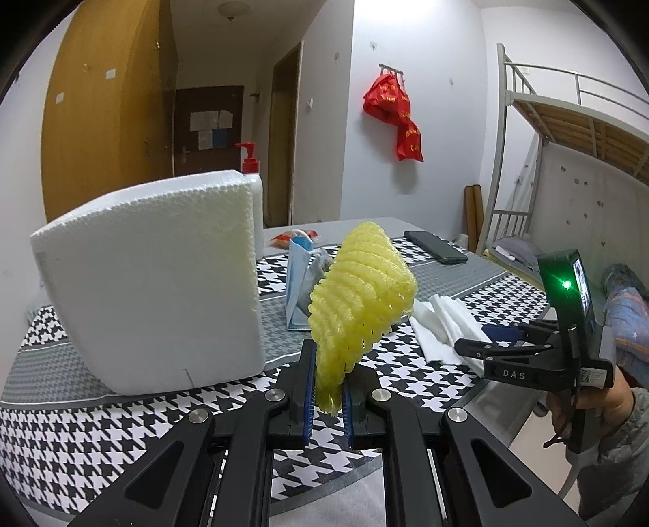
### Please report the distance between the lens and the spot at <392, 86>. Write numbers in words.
one hundred thirteen centimetres

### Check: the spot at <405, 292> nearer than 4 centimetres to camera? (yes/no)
no

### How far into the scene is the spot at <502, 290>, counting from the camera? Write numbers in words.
thirty-eight centimetres

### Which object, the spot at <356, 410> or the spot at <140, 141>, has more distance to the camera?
the spot at <140, 141>

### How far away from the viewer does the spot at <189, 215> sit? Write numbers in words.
twelve centimetres

